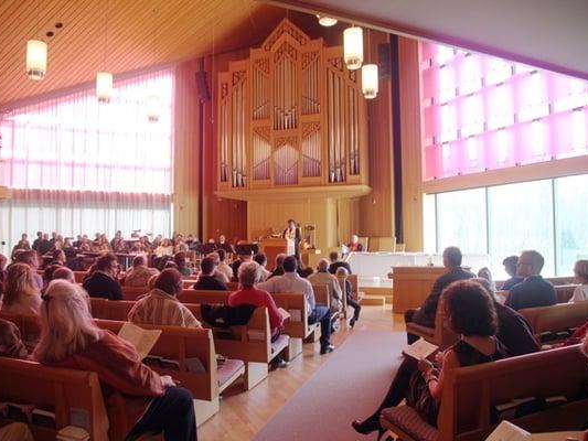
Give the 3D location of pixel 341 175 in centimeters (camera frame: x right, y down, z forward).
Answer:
(117, -110, 1156)

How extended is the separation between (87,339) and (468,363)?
166 centimetres

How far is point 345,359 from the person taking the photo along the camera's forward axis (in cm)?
471

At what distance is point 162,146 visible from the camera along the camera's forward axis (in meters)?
13.8

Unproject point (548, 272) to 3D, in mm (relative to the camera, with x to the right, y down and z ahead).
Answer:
(4857, 1000, 9048)

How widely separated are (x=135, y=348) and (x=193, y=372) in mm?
820

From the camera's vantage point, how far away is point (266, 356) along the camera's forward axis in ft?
11.9

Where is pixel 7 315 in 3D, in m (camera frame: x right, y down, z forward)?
(-2.01, 0.67, 3.21)

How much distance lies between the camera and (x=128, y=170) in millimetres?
13386

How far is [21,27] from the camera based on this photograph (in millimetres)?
8762

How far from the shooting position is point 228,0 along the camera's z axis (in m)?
11.1

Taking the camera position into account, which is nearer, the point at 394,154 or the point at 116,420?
the point at 116,420

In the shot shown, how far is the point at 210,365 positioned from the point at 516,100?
864 centimetres

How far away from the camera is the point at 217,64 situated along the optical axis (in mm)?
14054

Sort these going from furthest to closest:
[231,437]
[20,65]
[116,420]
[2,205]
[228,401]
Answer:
[2,205] → [20,65] → [228,401] → [231,437] → [116,420]

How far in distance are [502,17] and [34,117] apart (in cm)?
1306

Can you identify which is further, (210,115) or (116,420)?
(210,115)

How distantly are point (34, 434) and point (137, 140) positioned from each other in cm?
1246

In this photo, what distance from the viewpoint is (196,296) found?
4.47m

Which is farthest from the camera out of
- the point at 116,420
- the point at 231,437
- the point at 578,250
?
the point at 578,250

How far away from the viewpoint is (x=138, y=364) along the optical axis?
2103 millimetres

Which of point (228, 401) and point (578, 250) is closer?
point (228, 401)

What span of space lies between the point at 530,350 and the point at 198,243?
9.82 meters
